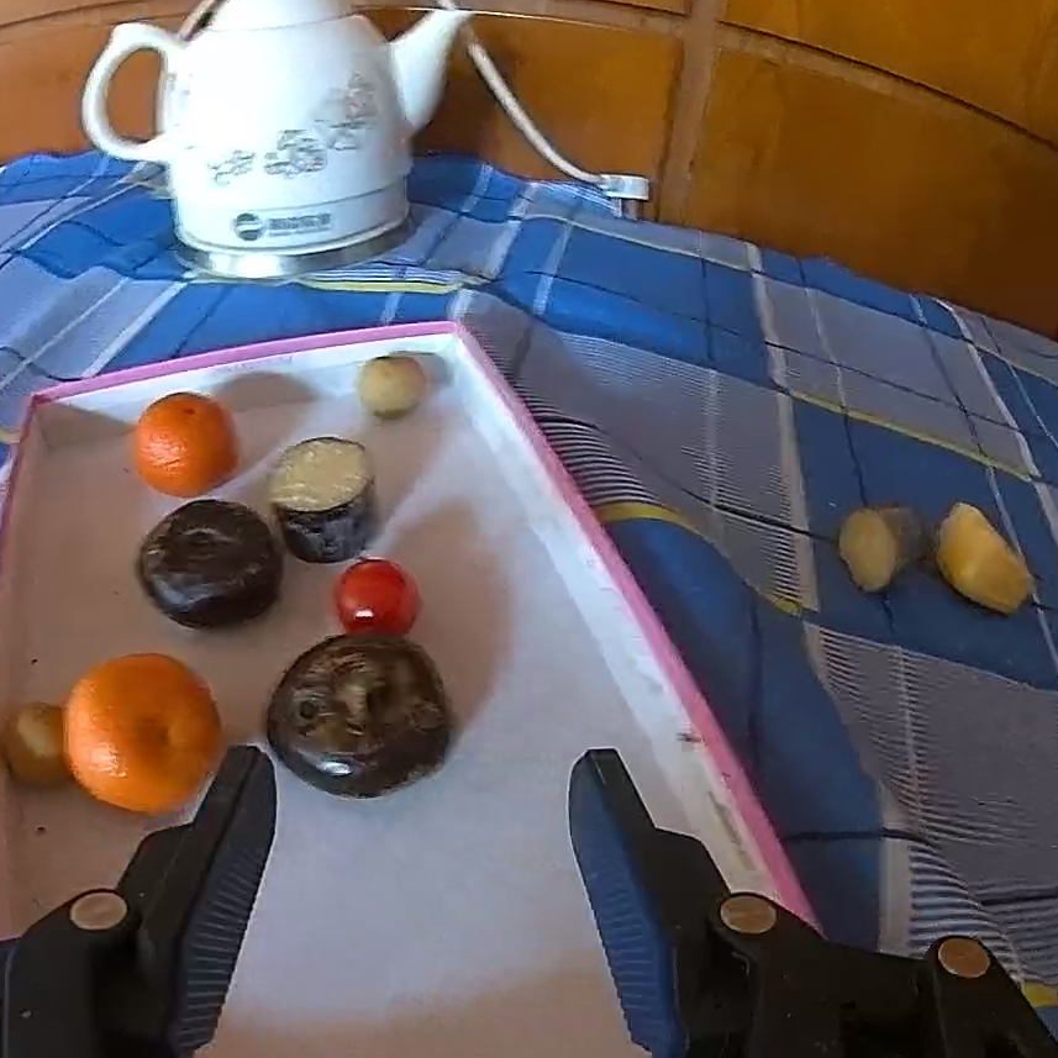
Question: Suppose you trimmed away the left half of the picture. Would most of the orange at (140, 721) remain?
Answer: No

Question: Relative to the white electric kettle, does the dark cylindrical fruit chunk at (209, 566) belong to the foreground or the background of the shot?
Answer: The foreground

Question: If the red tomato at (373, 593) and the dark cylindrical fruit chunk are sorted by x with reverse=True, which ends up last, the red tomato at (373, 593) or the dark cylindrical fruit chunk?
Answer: The dark cylindrical fruit chunk

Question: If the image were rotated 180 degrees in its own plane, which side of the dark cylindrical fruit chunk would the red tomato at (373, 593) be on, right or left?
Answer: Left

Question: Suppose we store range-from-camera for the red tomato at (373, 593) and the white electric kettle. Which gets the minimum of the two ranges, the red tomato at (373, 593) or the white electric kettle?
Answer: The red tomato

